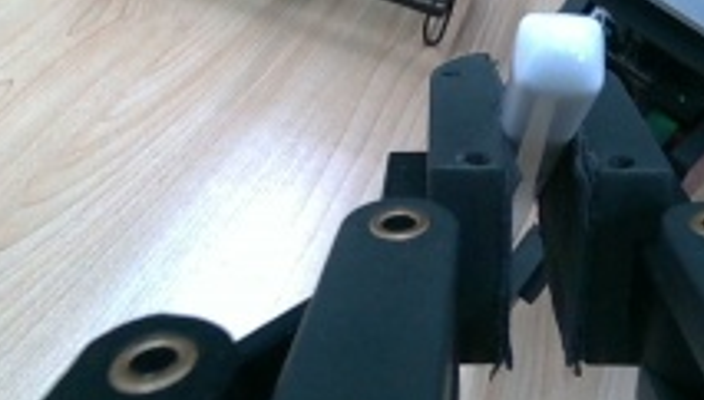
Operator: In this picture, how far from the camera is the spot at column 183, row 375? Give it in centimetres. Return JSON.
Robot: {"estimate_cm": 6.3}
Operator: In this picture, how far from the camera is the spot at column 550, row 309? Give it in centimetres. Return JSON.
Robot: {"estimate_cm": 30.8}
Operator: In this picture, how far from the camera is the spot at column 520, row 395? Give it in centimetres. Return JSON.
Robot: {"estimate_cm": 28.6}
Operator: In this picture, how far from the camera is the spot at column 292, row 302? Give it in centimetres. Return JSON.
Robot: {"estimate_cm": 30.3}
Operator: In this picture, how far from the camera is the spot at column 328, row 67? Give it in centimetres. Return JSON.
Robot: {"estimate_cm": 38.6}
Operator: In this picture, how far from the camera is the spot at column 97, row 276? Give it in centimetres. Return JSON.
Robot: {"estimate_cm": 30.3}
